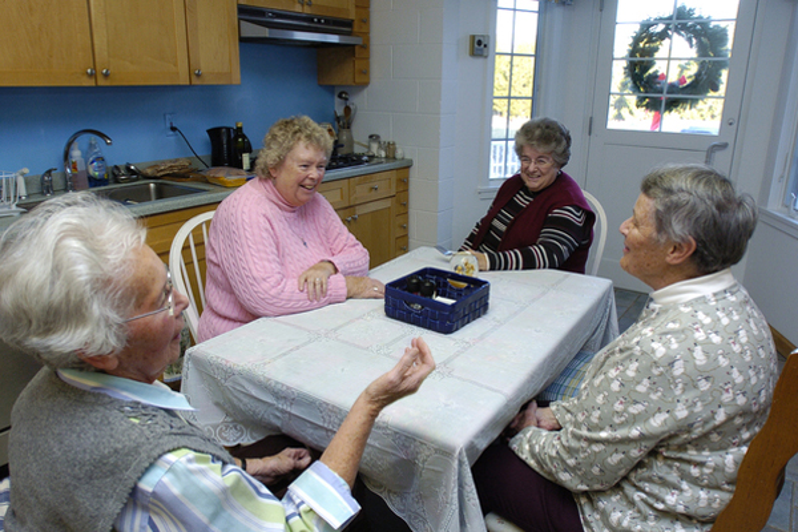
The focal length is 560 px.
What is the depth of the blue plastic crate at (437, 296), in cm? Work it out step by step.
Edges: (384, 287), (486, 312)
Actual size ≈ 29.2 cm
Size in pixels = √((486 − 384)² + (312 − 287)²) = 105 px
Depth = focal length × actual size ÷ size in pixels = 560 × 29.2 ÷ 105 = 155.7 cm
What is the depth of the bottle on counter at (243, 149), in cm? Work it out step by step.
Edges: (241, 122), (241, 168)
Actual size ≈ 27.2 cm
Size in pixels = 168 − 122 = 46 px
Depth = focal length × actual size ÷ size in pixels = 560 × 27.2 ÷ 46 = 331.1 cm
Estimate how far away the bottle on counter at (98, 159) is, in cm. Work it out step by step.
Edges: (92, 136), (99, 186)
Actual size ≈ 24.8 cm
Size in pixels = √((99 − 92)² + (186 − 136)²) = 50 px
Depth = focal length × actual size ÷ size in pixels = 560 × 24.8 ÷ 50 = 277.8 cm
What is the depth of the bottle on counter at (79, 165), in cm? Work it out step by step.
Edges: (74, 142), (80, 190)
Actual size ≈ 23.6 cm
Size in pixels = √((80 − 74)² + (190 − 142)²) = 48 px
Depth = focal length × actual size ÷ size in pixels = 560 × 23.6 ÷ 48 = 275.3 cm
